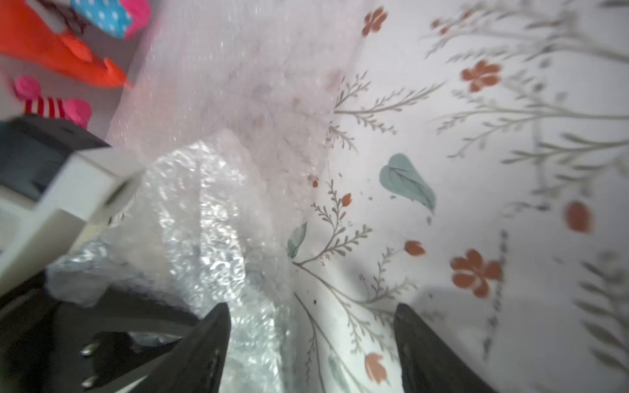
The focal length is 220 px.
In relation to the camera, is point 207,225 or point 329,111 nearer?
point 207,225

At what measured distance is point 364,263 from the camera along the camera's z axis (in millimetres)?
116

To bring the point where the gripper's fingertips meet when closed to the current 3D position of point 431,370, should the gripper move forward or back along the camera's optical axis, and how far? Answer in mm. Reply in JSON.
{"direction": "back", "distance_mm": 26}

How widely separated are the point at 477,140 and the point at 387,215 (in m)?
0.050

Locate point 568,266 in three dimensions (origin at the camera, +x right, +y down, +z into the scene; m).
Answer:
(0.088, 0.024, 0.075)

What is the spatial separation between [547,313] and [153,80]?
493 millimetres

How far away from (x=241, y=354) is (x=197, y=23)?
0.364 meters

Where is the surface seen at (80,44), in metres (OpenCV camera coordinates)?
(-0.403, -0.241, 0.381)

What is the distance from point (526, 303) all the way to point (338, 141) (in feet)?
0.356

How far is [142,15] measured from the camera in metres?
0.398

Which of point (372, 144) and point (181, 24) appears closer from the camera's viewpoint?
point (372, 144)

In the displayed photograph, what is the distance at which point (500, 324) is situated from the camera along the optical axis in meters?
0.082

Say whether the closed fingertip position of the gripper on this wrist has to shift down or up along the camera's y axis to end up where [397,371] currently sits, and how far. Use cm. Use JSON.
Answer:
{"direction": "down", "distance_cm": 2.4}

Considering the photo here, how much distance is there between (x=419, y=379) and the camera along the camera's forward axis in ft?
0.259

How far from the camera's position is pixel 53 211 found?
3.87 inches

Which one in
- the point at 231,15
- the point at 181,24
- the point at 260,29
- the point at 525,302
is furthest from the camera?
the point at 181,24

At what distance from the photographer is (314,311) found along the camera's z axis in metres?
0.128

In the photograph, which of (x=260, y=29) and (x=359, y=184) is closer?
(x=359, y=184)

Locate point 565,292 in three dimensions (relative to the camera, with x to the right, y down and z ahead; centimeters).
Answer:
(8.6, 3.2, 7.5)

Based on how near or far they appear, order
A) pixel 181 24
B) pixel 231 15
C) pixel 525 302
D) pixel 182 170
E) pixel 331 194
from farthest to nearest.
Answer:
pixel 181 24, pixel 231 15, pixel 331 194, pixel 182 170, pixel 525 302

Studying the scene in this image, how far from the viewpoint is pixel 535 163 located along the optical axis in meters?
0.085

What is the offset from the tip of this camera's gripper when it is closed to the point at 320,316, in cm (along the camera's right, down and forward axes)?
(0.4, 1.5, 2.9)

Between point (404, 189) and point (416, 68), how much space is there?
6.2 cm

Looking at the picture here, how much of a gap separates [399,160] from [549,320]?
0.256ft

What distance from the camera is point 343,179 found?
0.132 metres

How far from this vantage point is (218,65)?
0.245m

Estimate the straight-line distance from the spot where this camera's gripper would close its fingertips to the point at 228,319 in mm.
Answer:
38
